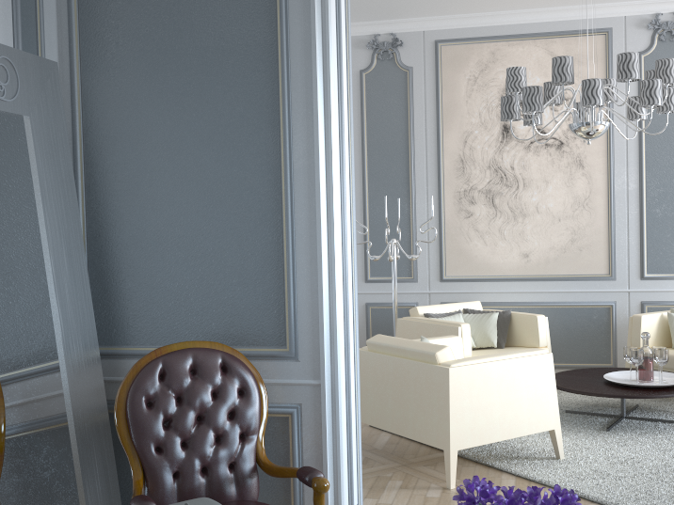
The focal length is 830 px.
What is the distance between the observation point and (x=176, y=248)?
296cm

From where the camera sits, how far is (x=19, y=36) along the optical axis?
9.13 ft

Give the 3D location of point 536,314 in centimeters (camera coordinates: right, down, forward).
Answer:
(135, 42, 564)

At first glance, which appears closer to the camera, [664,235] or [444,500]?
[444,500]

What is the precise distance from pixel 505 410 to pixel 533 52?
324 cm

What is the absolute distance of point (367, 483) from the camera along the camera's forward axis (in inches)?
152

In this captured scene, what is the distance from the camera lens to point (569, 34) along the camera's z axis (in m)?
6.09

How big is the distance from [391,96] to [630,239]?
2085 millimetres

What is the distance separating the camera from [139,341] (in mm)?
3009

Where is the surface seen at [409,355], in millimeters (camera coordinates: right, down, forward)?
(349, 497, 4037)

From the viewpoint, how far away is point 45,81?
284cm

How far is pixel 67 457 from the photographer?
2.69m

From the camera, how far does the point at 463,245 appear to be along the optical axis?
6345 mm

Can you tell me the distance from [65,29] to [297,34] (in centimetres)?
87

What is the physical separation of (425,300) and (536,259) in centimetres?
89

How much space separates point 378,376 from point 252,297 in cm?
150

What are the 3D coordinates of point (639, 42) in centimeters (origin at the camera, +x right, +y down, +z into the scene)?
(219, -152, 599)

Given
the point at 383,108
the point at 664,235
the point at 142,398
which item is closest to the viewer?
the point at 142,398

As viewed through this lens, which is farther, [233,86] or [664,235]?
[664,235]

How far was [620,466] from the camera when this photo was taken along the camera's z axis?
3.95m

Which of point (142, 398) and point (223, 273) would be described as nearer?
point (142, 398)

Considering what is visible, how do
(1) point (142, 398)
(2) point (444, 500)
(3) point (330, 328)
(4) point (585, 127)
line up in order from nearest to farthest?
(1) point (142, 398) < (3) point (330, 328) < (2) point (444, 500) < (4) point (585, 127)

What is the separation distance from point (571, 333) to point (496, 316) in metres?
0.80
